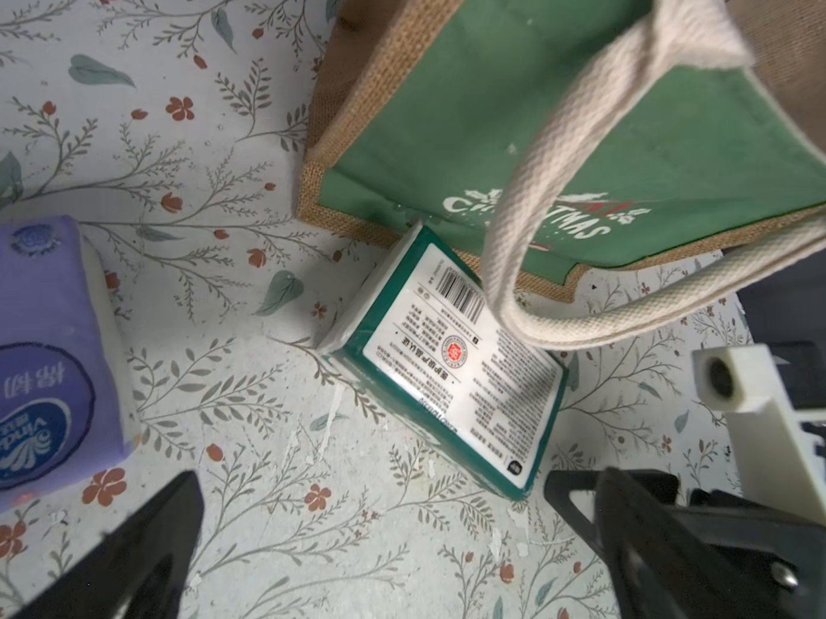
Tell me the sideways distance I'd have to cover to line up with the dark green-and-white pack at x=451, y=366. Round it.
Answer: Right by 3 cm.
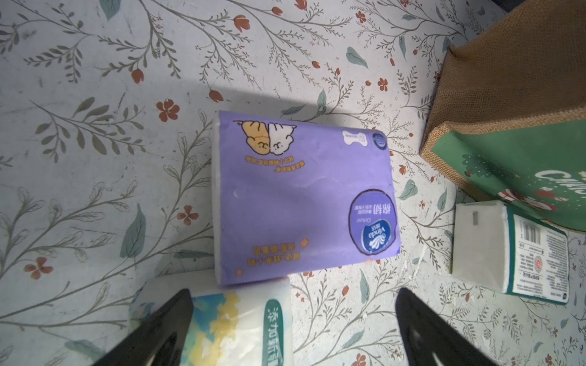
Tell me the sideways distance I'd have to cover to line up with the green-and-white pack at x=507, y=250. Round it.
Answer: Right by 23 cm.
